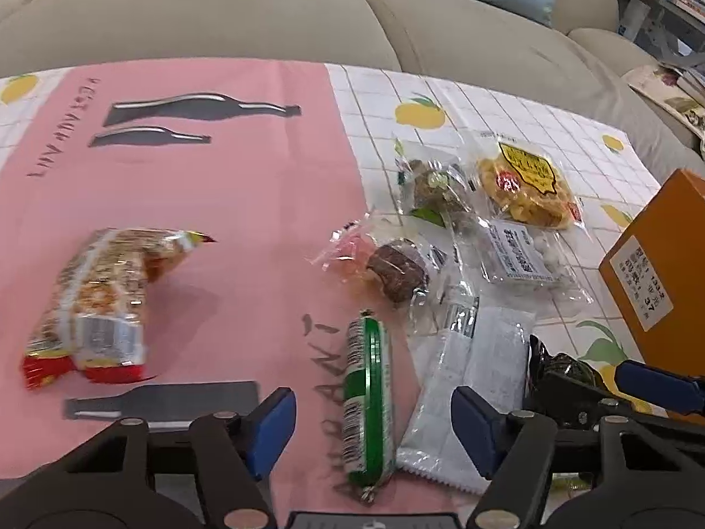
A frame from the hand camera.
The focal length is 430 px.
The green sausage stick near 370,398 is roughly 0.022 m across.
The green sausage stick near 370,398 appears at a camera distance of 0.185 m.
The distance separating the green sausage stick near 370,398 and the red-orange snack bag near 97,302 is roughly 0.126 m.
